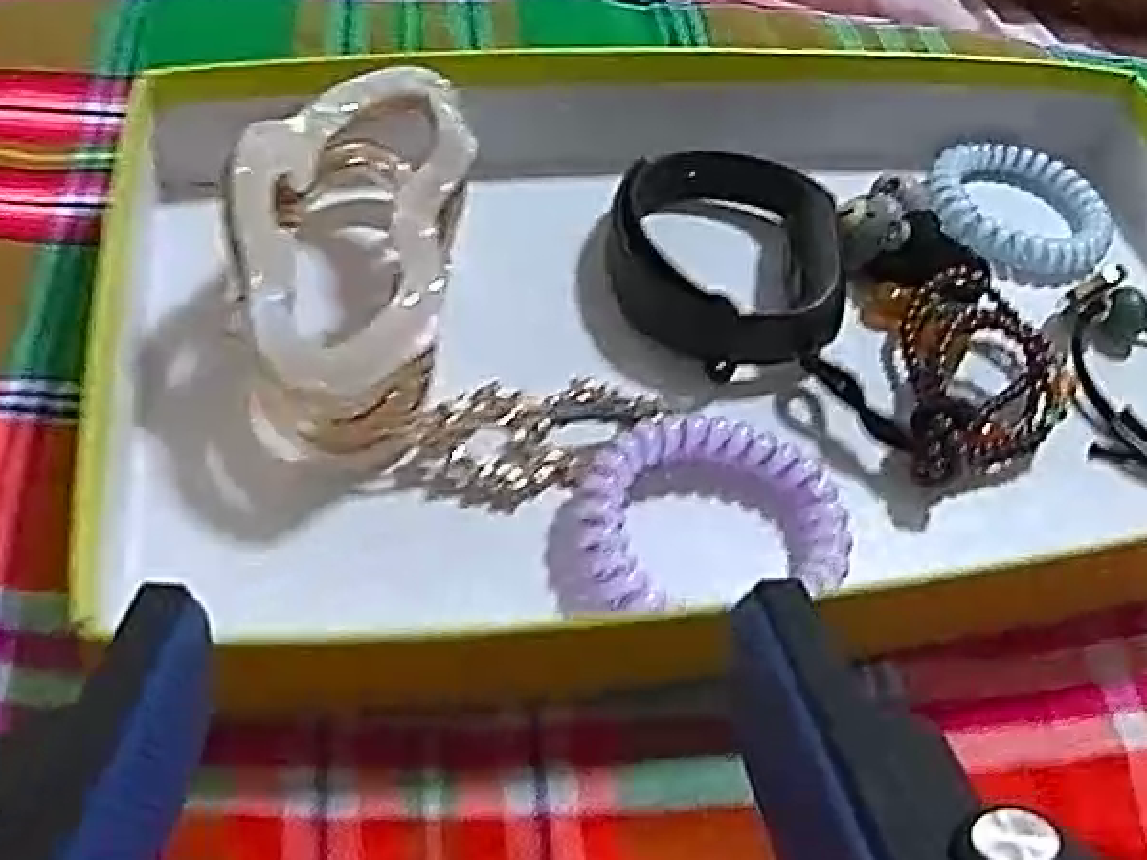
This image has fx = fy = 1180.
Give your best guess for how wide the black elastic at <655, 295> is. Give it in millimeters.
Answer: 54
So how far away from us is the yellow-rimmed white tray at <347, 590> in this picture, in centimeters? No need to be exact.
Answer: 21
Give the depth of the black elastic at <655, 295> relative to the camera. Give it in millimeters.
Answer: 250
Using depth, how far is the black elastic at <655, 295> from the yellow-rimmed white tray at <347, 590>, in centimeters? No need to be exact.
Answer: 9
